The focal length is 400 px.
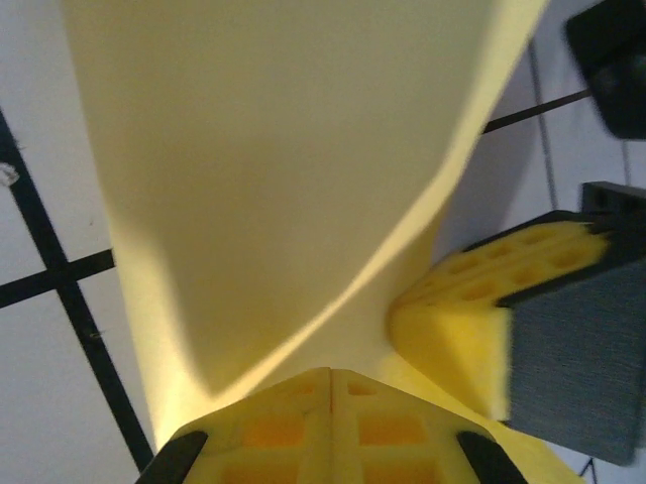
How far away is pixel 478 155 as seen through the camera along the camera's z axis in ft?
0.519

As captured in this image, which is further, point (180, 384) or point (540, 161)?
point (540, 161)

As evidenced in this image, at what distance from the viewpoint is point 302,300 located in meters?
0.108

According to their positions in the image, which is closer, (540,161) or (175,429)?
(175,429)

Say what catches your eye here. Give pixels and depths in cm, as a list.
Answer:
- sheet (283, 180): 10.6 cm

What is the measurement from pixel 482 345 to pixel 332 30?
0.312 feet

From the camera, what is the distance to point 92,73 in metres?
0.080

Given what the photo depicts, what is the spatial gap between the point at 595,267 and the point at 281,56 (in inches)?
3.69

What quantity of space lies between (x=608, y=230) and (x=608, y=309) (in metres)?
0.029

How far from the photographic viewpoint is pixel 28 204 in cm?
7.5

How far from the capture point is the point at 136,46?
3.28 inches

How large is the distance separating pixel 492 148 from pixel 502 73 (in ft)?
0.106

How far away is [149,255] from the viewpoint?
0.085 m

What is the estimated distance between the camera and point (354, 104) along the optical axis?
12.0 centimetres

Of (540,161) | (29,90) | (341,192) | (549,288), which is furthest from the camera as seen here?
(540,161)

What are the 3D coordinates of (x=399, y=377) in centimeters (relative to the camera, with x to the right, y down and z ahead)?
(2.6, 4.4, 13.2)

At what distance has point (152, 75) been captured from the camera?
0.279ft

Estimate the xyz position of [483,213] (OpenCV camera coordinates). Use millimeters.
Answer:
(66, -13, 161)
